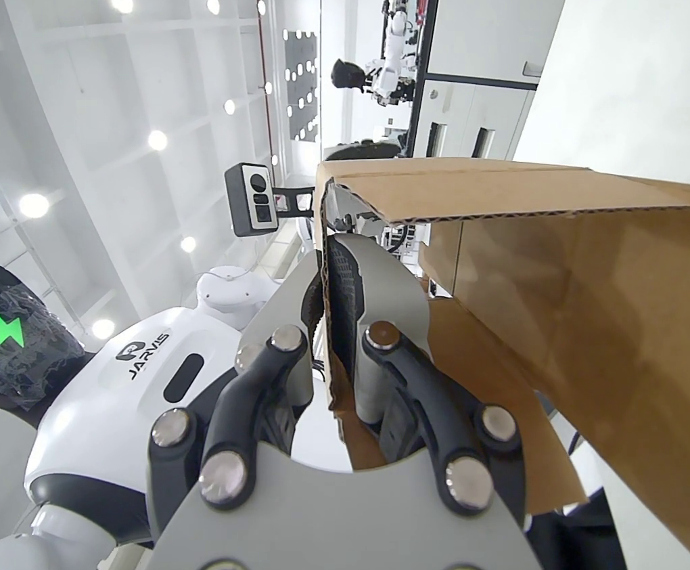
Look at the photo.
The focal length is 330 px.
<question>how much further back is the surface at x=203, y=211 compared to the surface at x=142, y=300
Measure in feet. Leave out the unit.</question>
<answer>3.4</answer>
<question>Can you measure the surface at x=63, y=85 to the surface at x=203, y=211? Measure in feet. Leave out the unit.</question>
<answer>8.5</answer>
<question>At what distance from the camera does the surface at x=63, y=85 appear? Measure in feet. Leave out the unit.</question>
<answer>9.7</answer>
<question>Can you tell how far the surface at x=133, y=74 is from the camera? Measure in feet. Leave out the unit.</question>
<answer>12.1</answer>
<question>I need to know: is the surface at x=157, y=299 nearer the camera than the surface at x=1, y=457 is?</question>
<answer>Nope</answer>
<question>Camera-to-surface at x=21, y=547 range? Measure in feet. Leave out the unit.</question>
<answer>1.0</answer>
<question>I need the actual distance from the surface at x=133, y=74 to the surface at x=1, y=457, not the on-screen one. Measure in feet. Leave out the unit.</question>
<answer>14.1</answer>
